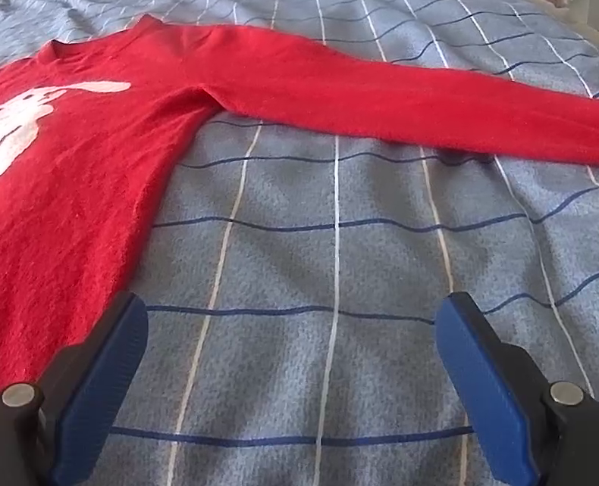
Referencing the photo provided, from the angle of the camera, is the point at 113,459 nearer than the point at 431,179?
Yes

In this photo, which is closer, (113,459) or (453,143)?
(113,459)

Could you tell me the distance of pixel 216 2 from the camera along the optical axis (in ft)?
1.67

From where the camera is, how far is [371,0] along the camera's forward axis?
0.44 metres

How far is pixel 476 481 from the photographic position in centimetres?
12.6

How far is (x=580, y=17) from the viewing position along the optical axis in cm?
135.6

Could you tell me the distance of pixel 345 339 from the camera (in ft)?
0.53

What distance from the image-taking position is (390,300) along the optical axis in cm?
18.3

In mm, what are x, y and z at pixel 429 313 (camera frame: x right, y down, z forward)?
(52, 29, 181)

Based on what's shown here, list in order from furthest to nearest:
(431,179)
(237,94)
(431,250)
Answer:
1. (237,94)
2. (431,179)
3. (431,250)

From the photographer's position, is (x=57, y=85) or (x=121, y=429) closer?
(x=121, y=429)

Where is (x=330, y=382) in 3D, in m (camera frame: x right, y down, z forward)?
(0.010, 0.047, 0.151)

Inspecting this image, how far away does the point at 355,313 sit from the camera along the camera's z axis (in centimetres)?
17.5

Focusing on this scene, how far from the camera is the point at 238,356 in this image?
163 millimetres

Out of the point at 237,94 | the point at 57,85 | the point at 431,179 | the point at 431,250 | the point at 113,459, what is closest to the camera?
the point at 113,459

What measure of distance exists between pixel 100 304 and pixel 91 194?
80mm

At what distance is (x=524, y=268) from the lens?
0.598 ft

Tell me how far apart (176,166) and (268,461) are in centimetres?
16.7

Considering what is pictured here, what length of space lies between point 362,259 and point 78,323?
0.12 meters

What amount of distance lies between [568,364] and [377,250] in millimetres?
93

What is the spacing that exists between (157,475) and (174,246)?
0.334 ft

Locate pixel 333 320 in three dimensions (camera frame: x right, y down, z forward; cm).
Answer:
(1.3, 2.8, 16.9)
